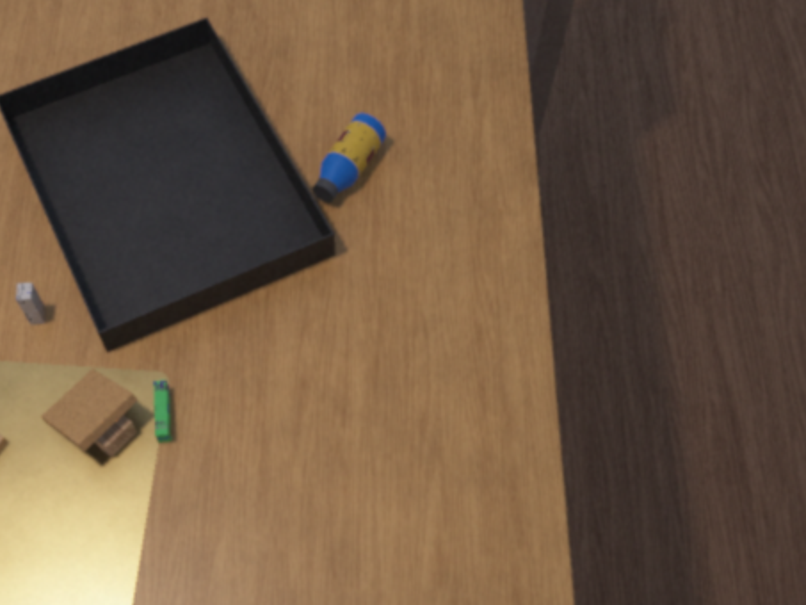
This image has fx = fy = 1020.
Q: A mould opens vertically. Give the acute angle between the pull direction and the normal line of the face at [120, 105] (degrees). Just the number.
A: 0
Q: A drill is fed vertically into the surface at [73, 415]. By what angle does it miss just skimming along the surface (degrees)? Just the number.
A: 61
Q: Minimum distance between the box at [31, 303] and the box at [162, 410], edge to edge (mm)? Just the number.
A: 166
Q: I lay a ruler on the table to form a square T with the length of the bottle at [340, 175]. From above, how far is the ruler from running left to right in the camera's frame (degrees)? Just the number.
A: 24
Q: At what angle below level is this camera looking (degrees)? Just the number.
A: 60
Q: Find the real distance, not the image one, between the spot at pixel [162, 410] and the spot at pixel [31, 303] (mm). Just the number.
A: 202
